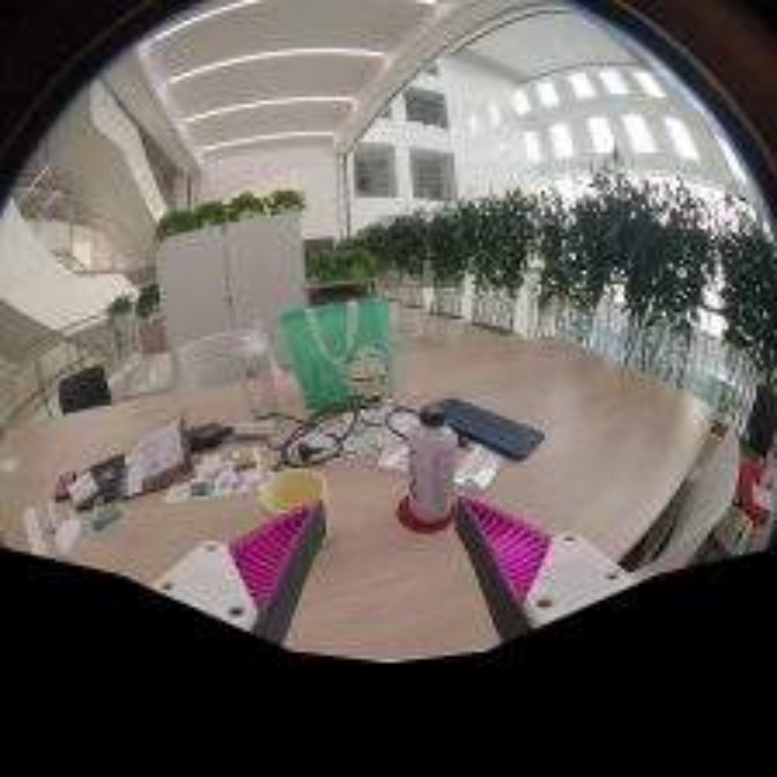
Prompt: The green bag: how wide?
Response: The green bag: about 24.4 centimetres.

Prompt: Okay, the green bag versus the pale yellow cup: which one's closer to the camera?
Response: Should be the pale yellow cup.

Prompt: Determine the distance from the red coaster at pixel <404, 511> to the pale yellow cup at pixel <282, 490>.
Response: Straight line: 18.3 centimetres.

